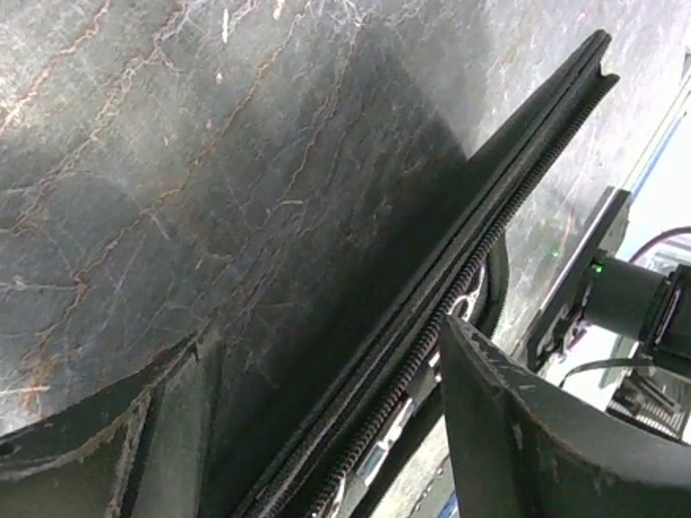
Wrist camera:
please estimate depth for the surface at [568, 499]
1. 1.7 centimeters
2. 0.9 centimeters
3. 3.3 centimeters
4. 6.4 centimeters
4
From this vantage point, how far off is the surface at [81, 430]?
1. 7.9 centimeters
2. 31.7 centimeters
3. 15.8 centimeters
1
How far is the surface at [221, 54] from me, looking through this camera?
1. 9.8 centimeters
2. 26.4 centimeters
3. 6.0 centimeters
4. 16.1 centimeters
4
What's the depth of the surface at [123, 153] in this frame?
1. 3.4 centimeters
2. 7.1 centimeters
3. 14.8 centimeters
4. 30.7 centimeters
3
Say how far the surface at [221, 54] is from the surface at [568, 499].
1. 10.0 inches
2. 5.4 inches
2
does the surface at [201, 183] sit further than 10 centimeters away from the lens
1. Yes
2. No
1
